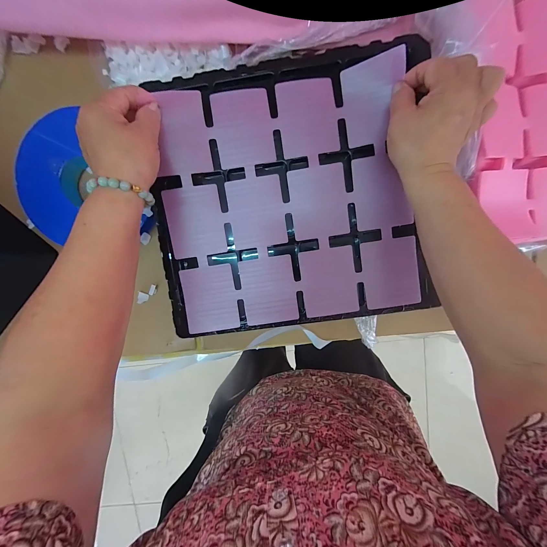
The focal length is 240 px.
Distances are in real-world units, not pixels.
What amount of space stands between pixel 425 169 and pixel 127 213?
29.1 centimetres

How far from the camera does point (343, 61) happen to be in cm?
29.6

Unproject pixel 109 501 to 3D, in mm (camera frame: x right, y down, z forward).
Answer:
(-817, 1136, 1215)

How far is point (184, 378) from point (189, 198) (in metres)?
1.246

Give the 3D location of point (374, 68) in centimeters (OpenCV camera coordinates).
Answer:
(11.7, -23.7, 28.1)

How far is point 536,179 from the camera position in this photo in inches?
12.70

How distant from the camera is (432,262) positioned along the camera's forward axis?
26.6cm

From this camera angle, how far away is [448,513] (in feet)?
0.548

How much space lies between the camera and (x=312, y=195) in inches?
12.51

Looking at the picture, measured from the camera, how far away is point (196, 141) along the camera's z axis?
1.008ft

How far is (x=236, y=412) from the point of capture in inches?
15.27

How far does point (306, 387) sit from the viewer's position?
1.190 feet

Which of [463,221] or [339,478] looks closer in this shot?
[339,478]

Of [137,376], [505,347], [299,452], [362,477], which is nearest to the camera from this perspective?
[362,477]

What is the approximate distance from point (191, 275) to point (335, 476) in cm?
26.6

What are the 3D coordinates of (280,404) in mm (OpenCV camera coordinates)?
(10, 179, 333)

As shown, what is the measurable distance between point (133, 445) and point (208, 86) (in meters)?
1.624

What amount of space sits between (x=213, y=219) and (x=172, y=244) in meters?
0.065

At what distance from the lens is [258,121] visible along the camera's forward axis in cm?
31.1

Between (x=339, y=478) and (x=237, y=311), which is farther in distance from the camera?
(x=237, y=311)

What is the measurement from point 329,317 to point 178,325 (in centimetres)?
21.0

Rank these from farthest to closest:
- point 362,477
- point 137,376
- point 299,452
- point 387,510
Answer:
point 137,376
point 299,452
point 362,477
point 387,510

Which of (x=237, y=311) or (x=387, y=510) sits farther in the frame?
(x=237, y=311)
